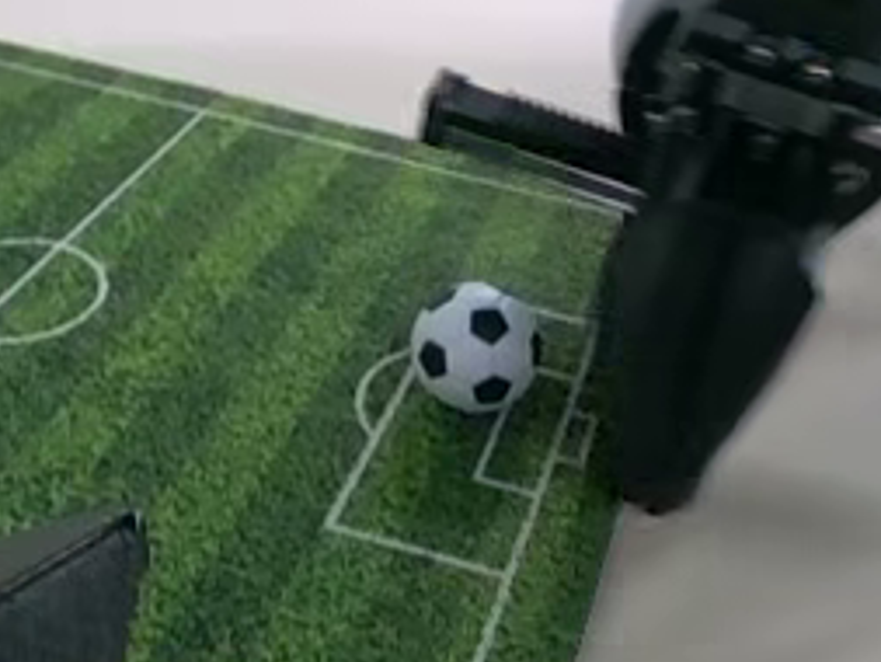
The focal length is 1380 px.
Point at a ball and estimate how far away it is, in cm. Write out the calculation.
Location: (475, 346)
Edge pixels: (473, 283), (473, 412)
Apparent span = 412 - 283 = 129 px
Real span ~ 2.3 cm
Distance = focal length * real span / apparent span = 1380 * 2.3 / 129 = 24.6 cm
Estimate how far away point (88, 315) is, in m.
0.257
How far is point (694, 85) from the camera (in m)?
0.228
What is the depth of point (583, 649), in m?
0.208
